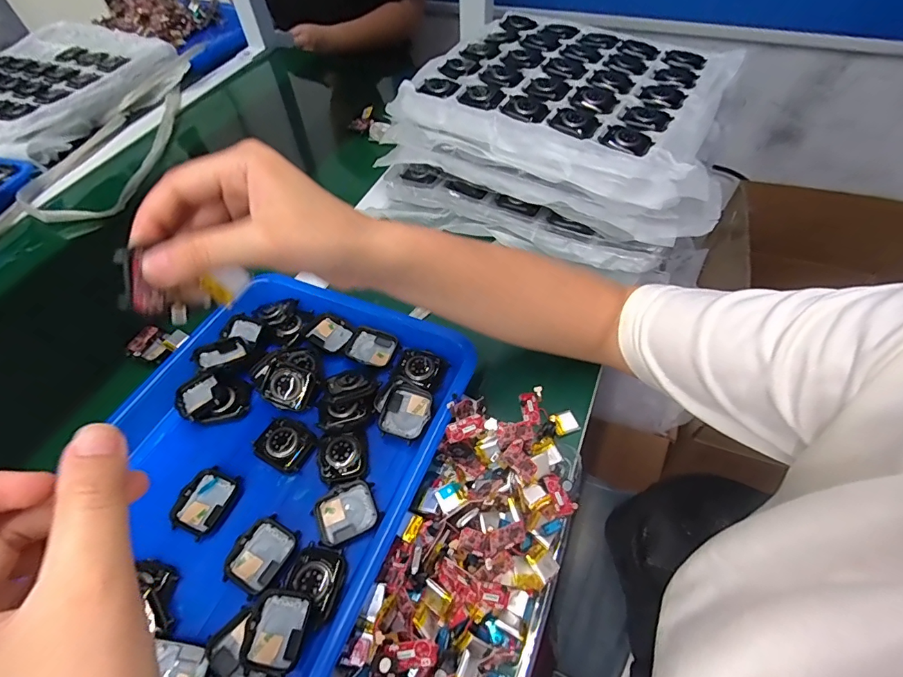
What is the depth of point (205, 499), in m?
0.323
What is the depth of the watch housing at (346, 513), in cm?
31.8
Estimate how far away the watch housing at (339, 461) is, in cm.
34.3
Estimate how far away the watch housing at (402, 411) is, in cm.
35.4
